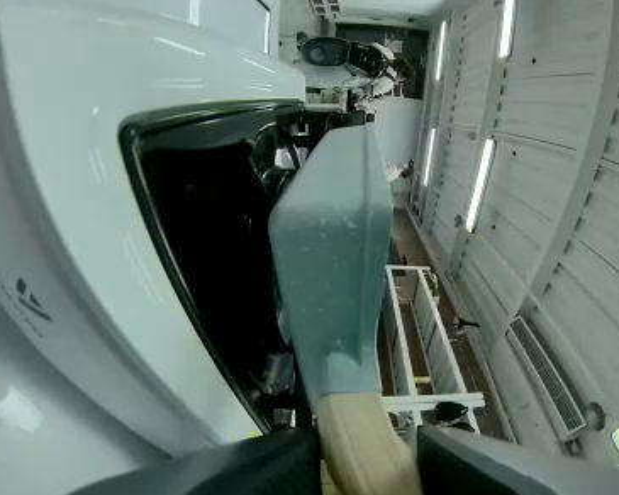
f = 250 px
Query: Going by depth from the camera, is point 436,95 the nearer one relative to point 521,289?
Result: Nope
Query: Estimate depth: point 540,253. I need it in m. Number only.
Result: 1.8
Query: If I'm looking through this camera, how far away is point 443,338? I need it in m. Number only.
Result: 2.1
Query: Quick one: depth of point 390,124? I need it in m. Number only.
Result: 5.0
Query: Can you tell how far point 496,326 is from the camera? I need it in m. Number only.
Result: 2.6
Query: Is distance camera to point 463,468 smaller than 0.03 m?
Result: Nope
